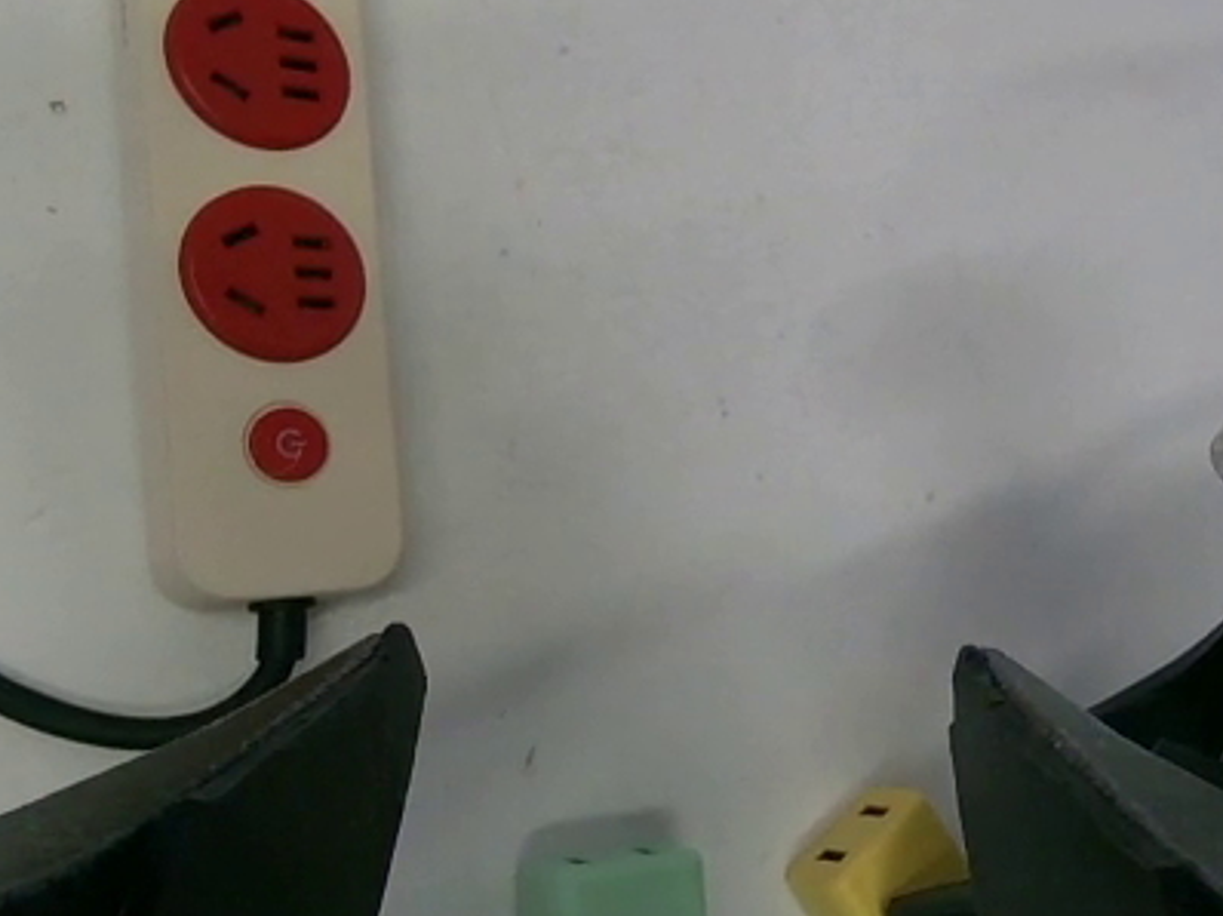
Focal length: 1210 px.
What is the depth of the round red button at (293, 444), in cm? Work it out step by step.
True size: about 1.5 cm
Endpoints: (247, 444), (327, 444)
Size in pixels = 327 - 247 = 80 px
Depth = focal length * true size / size in pixels = 1210 * 1.5 / 80 = 22.7 cm
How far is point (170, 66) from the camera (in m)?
0.24
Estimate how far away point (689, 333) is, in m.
0.33
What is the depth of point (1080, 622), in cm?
39.3
